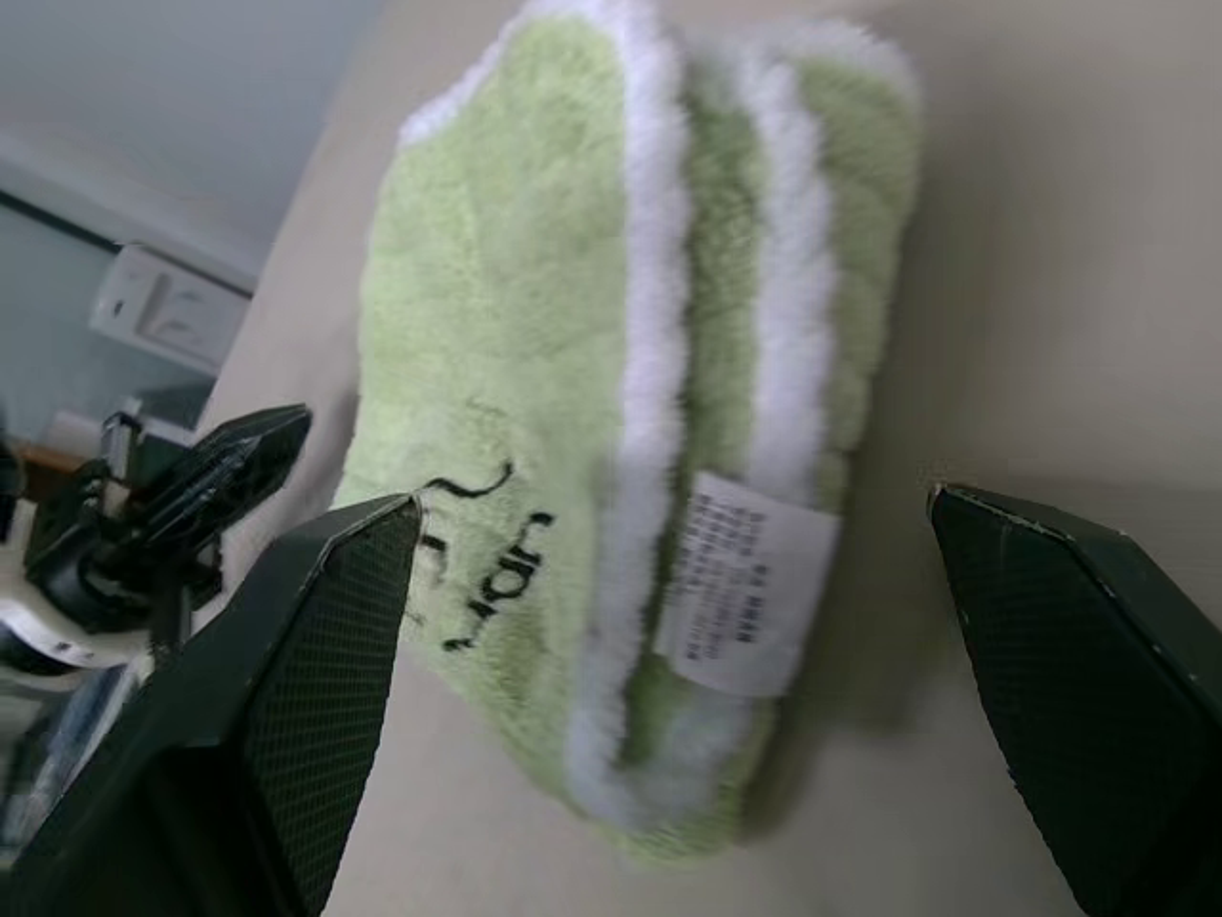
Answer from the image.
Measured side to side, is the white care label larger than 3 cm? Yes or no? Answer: No
